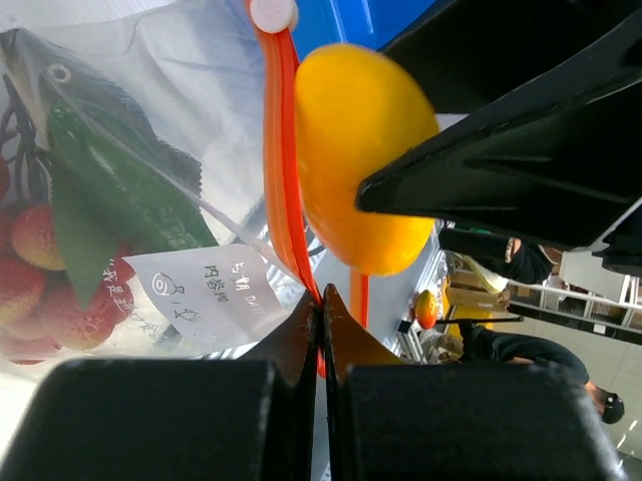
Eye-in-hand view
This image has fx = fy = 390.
Query: In this picture, how far from the camera is the spot at pixel <71, 27>?
Result: 26.6 cm.
Query: Quick check: how far is the spot at pixel <364, 259> from the spot at pixel <377, 269>?
Result: 0.7 cm.
Query: By how much does the camera's distance to the spot at pixel <155, 88> exceed its distance to the spot at pixel <364, 259>?
Result: 18.5 cm.
Query: How far back from the lens is the spot at pixel <516, 387>?
Result: 3.3 cm.
Query: How far is the spot at pixel <327, 206> from where the picture was taken?
Result: 13.1 cm.
Query: camera to the spot at pixel <395, 174> distance pls
Result: 11.2 cm.
